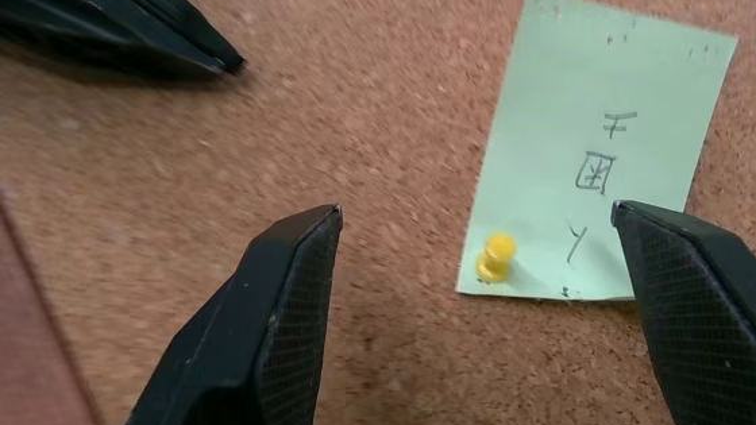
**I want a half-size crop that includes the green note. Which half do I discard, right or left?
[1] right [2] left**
[2] left

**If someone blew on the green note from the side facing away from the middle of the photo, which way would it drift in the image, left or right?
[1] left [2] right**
[1] left

